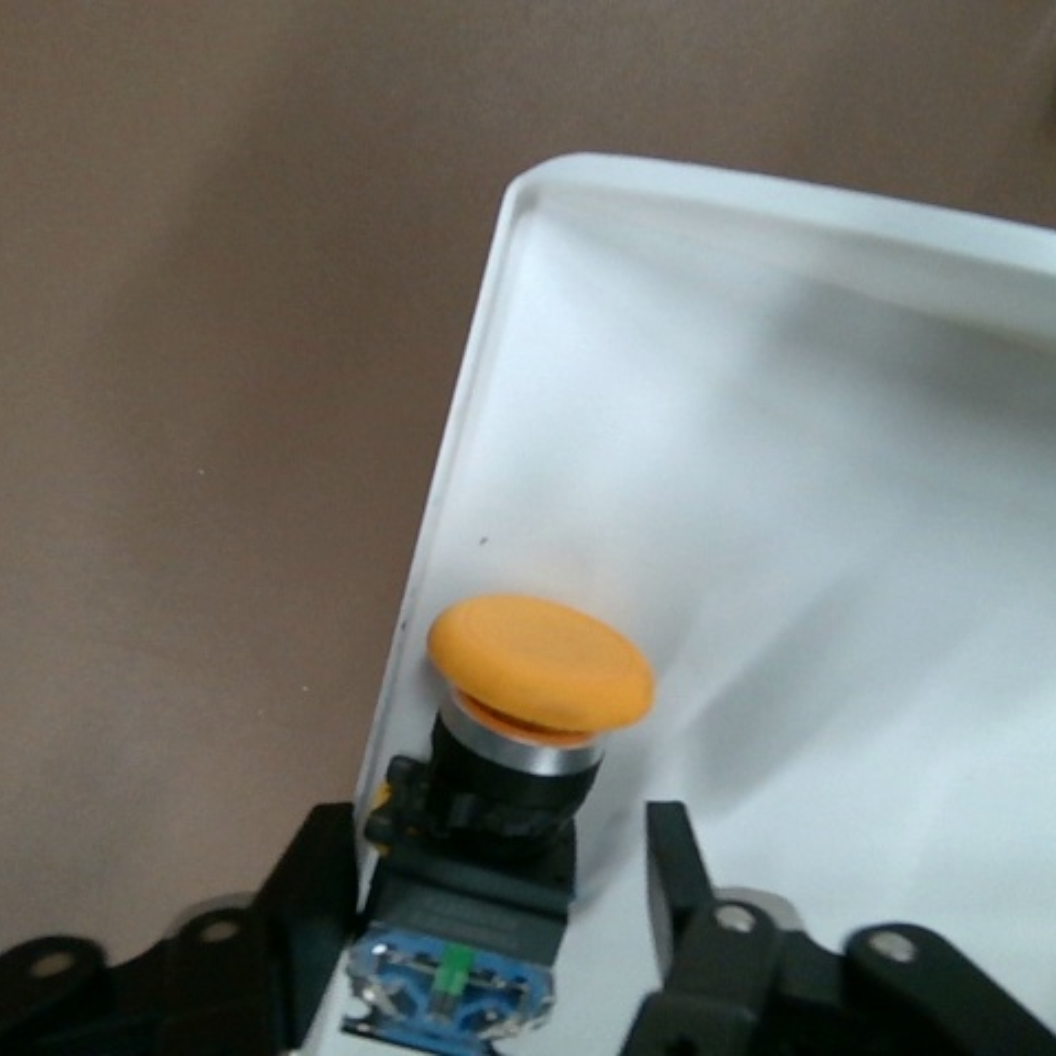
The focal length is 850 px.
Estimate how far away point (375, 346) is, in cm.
36.0
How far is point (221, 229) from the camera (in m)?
0.348
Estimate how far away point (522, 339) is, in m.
0.143
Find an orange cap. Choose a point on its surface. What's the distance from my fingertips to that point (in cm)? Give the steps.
Where the fingertips would meet: at (499, 841), depth ≈ 16.4 cm
Orange cap: at (537, 661), depth ≈ 13.4 cm
Ahead = object depth − fingertip depth = 13.4 − 16.4 = -3.0 cm
Right of the fingertips ≈ 0.8 cm
Down from the fingertips ≈ -3.9 cm
Total distance = √(ahead² + right² + down²) = √((-3.0)² + 0.8² + (-3.9)²) = 5.0 cm
